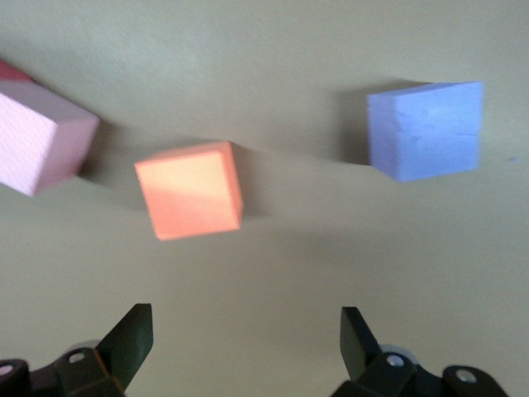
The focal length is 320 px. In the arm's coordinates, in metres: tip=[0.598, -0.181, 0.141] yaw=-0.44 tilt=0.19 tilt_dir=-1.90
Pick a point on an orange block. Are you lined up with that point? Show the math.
Orange block: pixel (190, 201)
Going straight down, the gripper lands at: (252, 224)
Gap right in the image ~ -0.043 m
Gap up in the image ~ 0.042 m
Image right, in the arm's axes = (cos(yaw), sin(yaw)) = (cos(-0.44), sin(-0.44)) = (0.905, -0.426)
Image up, in the arm's axes = (-sin(yaw), cos(yaw)) = (0.426, 0.905)
Move = gap right * image right + gap up * image up = -0.043 * (0.905, -0.426) + 0.042 * (0.426, 0.905) = (-0.021, 0.056) m
Target = tip + move = (0.598, -0.181) + (-0.021, 0.056) = (0.577, -0.125) m
Distance to move = sqrt((-0.021)**2 + 0.056**2) = 0.060 m
Lined up (within 0.02 m)? 0.060 >= 0.02, so no
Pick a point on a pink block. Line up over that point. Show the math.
Pink block: pixel (37, 140)
Going straight down, the gripper lands at: (252, 224)
Gap right in the image ~ -0.142 m
Gap up in the image ~ 0.089 m
Image right, in the arm's axes = (cos(yaw), sin(yaw)) = (cos(-0.44), sin(-0.44)) = (0.905, -0.426)
Image up, in the arm's axes = (-sin(yaw), cos(yaw)) = (0.426, 0.905)
Move = gap right * image right + gap up * image up = -0.142 * (0.905, -0.426) + 0.089 * (0.426, 0.905) = (-0.091, 0.141) m
Target = tip + move = (0.598, -0.181) + (-0.091, 0.141) = (0.507, -0.040) m
Distance to move = sqrt((-0.091)**2 + 0.141**2) = 0.168 m
Lined up to begin with (within 0.02 m)? 0.168 >= 0.02, so no
